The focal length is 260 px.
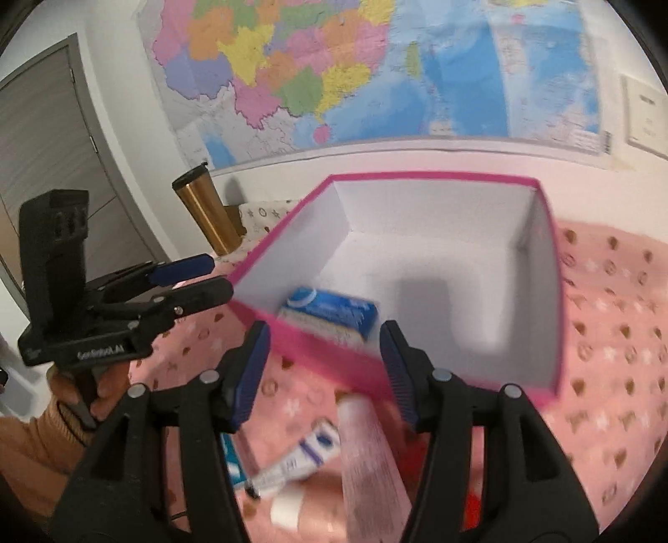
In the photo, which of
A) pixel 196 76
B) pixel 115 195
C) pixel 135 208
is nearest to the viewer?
pixel 196 76

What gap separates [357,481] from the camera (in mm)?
126

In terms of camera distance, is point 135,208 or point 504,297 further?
point 135,208

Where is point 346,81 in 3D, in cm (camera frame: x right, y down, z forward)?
(3.1, -24.5, 28.6)

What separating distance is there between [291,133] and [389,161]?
0.583 feet

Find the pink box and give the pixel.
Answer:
[547, 250]

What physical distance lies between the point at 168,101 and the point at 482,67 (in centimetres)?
72.6

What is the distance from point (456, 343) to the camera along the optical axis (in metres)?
0.221

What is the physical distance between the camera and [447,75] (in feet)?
0.697

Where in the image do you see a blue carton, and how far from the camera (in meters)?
(330,315), 0.276 meters

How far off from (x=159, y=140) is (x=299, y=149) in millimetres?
622

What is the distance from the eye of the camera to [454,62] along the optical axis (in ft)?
0.644

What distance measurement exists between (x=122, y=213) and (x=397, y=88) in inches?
56.54

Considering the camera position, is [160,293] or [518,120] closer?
[160,293]

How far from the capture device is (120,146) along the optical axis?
94.0cm

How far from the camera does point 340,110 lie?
0.324 metres

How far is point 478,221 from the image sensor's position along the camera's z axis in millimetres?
286

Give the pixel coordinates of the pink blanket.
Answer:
(605, 334)

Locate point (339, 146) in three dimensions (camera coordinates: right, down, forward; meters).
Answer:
(0.024, -0.178, 0.369)

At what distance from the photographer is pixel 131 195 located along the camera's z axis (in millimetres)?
1086
